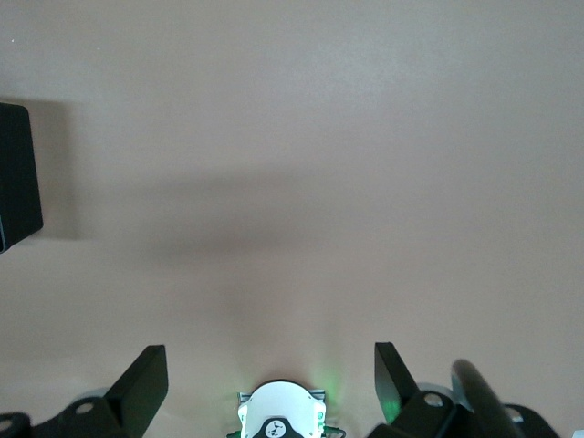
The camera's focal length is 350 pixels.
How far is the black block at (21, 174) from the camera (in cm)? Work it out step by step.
Real size ≈ 22.0 cm
Opposite edges: (21, 106), (21, 239)
Size in pixels = 239 - 106 = 133 px
Depth = focal length * real size / size in pixels = 350 * 22.0 / 133 = 57.9 cm
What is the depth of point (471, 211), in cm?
62.9
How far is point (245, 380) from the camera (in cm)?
74.3
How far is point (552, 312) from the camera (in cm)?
68.2
